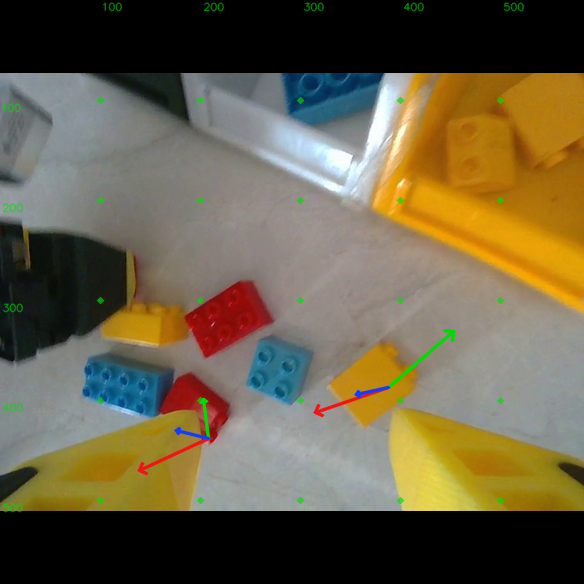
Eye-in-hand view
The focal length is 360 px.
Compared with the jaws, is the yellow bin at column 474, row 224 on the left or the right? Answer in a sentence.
Relative to my fingers, the yellow bin at column 474, row 224 is on my right.
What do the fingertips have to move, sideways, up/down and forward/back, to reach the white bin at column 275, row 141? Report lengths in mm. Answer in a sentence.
In gripper coordinates, the offset from the fingertips to the white bin at column 275, row 141 is 9 mm to the left, 61 mm up and 139 mm forward.
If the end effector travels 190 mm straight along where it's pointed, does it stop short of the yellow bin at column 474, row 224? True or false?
false
